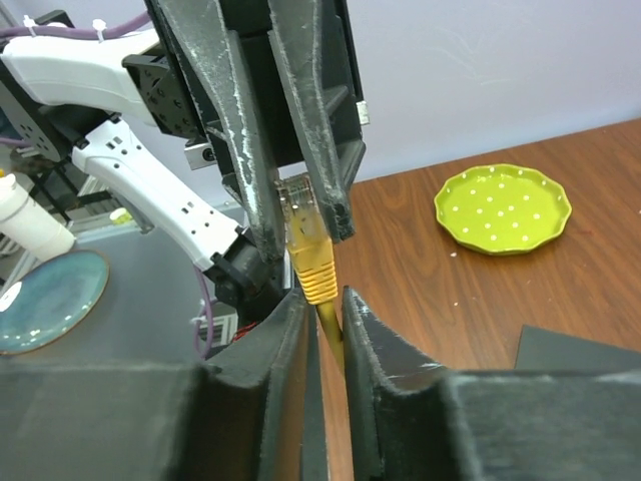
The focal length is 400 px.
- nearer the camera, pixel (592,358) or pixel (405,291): pixel (592,358)
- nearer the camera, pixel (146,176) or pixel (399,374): pixel (399,374)
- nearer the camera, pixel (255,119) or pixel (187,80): pixel (255,119)
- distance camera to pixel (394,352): 8.5cm
